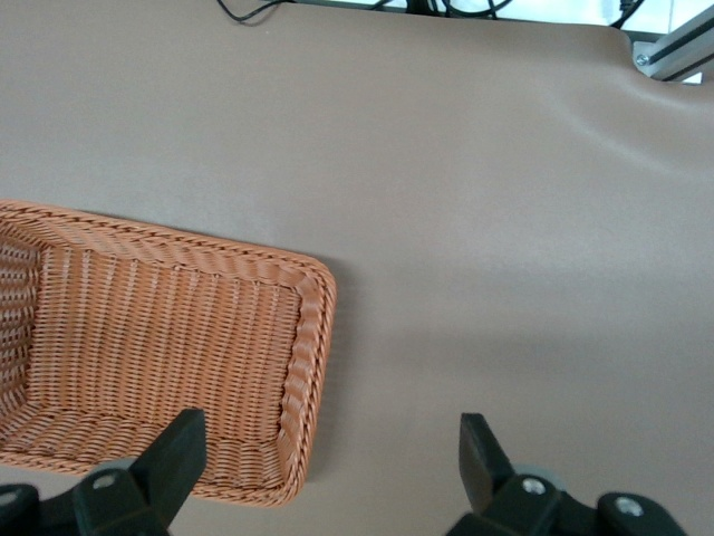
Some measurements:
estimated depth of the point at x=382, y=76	46.7 centimetres
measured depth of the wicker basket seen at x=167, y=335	46.1 centimetres
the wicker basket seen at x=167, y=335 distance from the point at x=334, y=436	21.1 centimetres
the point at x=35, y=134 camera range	45.3 centimetres
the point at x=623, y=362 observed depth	49.0 centimetres
